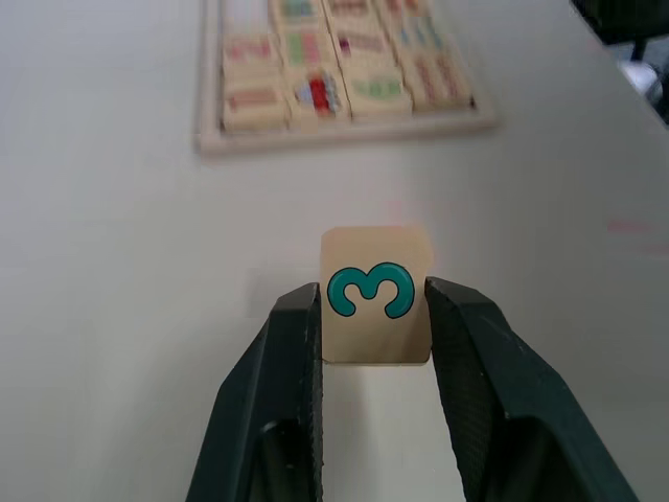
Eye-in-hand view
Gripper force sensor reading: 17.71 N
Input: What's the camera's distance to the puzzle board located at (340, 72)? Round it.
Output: 19cm.
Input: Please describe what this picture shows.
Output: The picture shows a robotic gripper with dark fingers holding a light wooden block marked with a teal curved symbol above a pale surface, with a tray of patterned blocks in the background.
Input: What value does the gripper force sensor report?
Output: The gripper force sensor reports 17.71 N.
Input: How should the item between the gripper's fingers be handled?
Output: Grip it gently by its opposite sides.
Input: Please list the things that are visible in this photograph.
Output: A wooden block, two dark gripper fingers, a tray of patterned blocks and a pale tabletop are visible, along with a dark object in the upper right corner.
